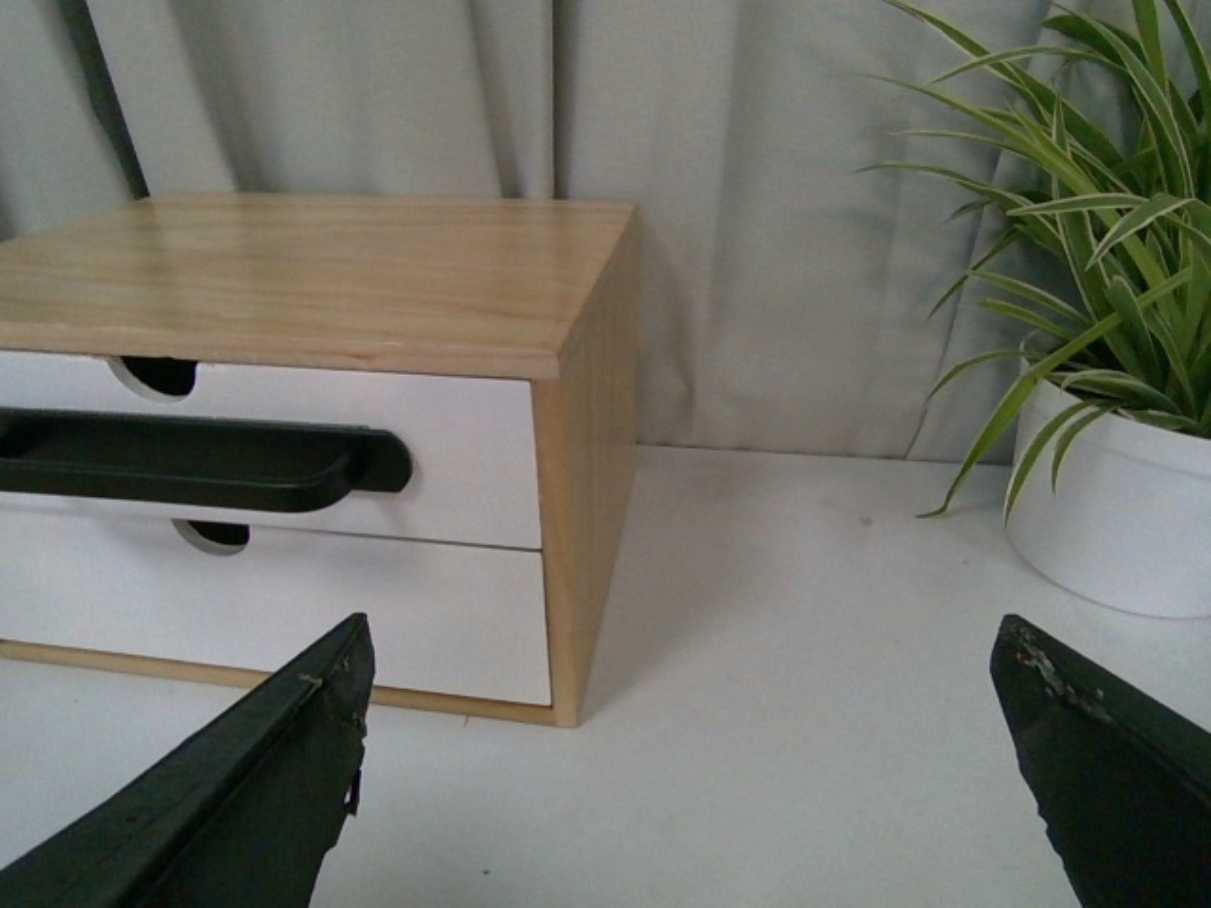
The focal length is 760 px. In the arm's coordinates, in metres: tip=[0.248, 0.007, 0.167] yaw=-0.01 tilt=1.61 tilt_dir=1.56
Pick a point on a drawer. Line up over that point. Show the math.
Drawer: pixel (464, 443)
Where the gripper would land: below the picture
Error right in the picture ~ -0.067 m
Error up in the picture ~ 0.193 m
Picture right, in the arm's axes = (cos(yaw), sin(yaw)) = (cos(-0.01), sin(-0.01)) = (1.000, -0.010)
Picture up, in the arm's axes = (-sin(yaw), cos(yaw)) = (0.010, 1.000)
Move = error right * picture right + error up * picture up = -0.067 * (1.000, -0.010) + 0.193 * (0.010, 1.000) = (-0.065, 0.194) m
New position = tip + move = (0.248, 0.007) + (-0.065, 0.194) = (0.183, 0.201) m
Distance to move = sqrt((-0.065)**2 + 0.194**2) = 0.205 m
Lined up before moving (within 0.02 m)? 0.205 >= 0.02, so no
